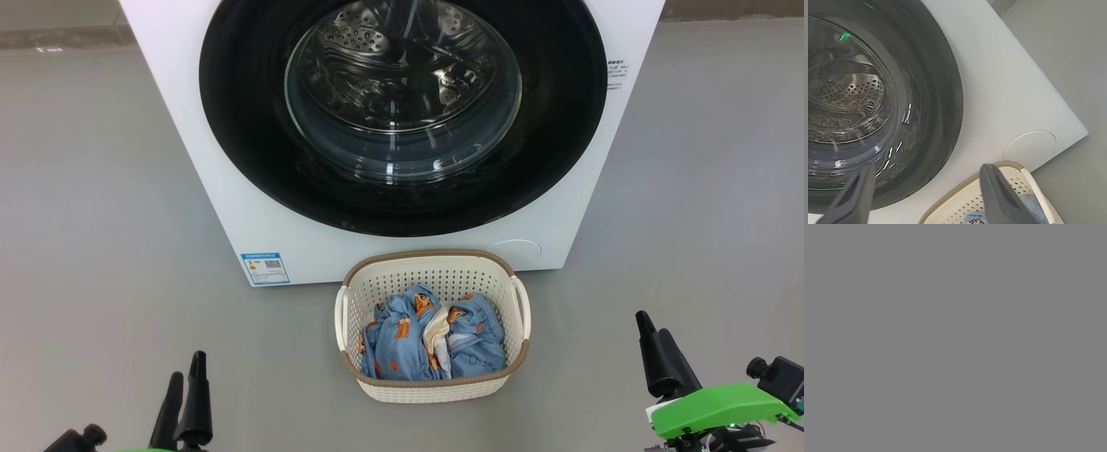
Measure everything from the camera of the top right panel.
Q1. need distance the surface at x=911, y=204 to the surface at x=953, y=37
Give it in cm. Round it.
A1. Approximately 38 cm.

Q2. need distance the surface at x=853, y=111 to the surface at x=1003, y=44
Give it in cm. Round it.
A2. Approximately 29 cm.

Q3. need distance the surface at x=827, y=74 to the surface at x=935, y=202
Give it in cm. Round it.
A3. Approximately 36 cm.

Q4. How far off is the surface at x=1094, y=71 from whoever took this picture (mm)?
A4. Approximately 708 mm.

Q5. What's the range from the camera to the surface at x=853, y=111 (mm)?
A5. Approximately 490 mm.

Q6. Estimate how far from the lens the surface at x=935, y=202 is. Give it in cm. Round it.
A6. Approximately 60 cm.

